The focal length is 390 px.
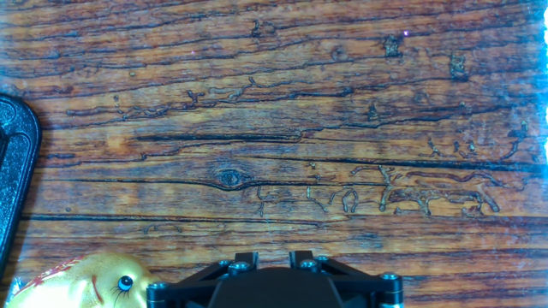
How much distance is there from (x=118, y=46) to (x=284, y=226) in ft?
0.94

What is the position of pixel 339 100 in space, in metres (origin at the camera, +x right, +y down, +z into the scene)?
(0.072, -0.069, 0.450)

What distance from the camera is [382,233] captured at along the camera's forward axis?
17.80 inches

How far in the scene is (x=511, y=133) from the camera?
445 millimetres

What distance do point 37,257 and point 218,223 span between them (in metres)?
0.22

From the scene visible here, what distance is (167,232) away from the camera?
18.07 inches

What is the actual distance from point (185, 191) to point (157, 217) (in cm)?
4.5

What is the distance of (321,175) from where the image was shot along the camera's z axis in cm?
45.3

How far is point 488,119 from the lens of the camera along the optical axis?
0.45 metres

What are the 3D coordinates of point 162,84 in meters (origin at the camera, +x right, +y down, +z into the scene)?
(-0.135, -0.088, 0.454)

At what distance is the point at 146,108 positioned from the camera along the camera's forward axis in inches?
17.93

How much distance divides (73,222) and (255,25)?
317 mm

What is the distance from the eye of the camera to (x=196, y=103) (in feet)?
1.49

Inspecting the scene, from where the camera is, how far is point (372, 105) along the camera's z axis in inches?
17.68

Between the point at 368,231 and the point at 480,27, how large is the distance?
10.50 inches

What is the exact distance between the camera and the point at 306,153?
45.2 cm

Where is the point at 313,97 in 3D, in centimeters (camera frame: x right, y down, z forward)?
(4.2, -7.2, 45.0)

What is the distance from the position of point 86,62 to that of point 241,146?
8.12 inches
